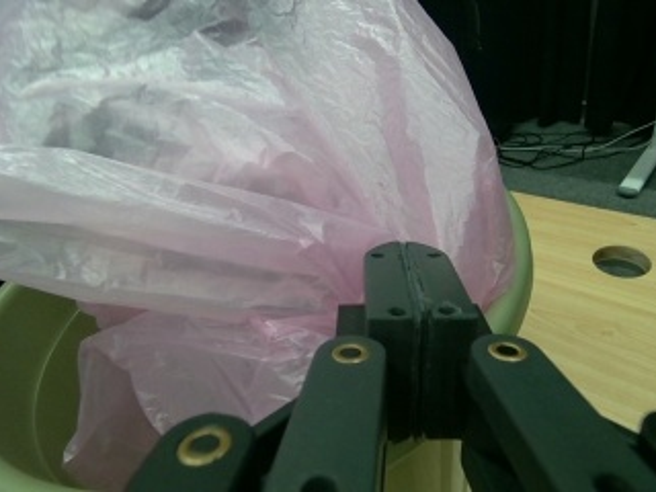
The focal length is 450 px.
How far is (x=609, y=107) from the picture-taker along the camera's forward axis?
1.847 m

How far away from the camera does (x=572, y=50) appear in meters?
1.861

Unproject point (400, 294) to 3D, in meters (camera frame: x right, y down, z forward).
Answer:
(0.014, 0.009, 0.084)

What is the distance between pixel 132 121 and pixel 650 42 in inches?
86.07

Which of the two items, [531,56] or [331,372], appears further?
[531,56]

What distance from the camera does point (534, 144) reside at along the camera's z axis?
1.967 meters

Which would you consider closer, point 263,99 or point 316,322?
point 316,322

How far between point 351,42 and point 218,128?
60mm

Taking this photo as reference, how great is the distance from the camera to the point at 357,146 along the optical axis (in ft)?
0.486

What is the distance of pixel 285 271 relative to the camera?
130mm

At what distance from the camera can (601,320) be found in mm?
352

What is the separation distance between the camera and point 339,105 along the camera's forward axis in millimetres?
158

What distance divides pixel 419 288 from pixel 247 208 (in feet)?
0.203

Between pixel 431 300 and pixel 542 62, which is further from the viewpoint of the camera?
pixel 542 62

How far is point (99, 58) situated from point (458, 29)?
1.587 meters

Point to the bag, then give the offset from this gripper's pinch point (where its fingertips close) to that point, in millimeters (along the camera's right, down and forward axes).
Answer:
(187, 154), offset (-64, -37, 40)

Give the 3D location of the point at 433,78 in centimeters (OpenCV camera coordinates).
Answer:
(3.9, -6.1, 16.0)

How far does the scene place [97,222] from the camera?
12.3 centimetres
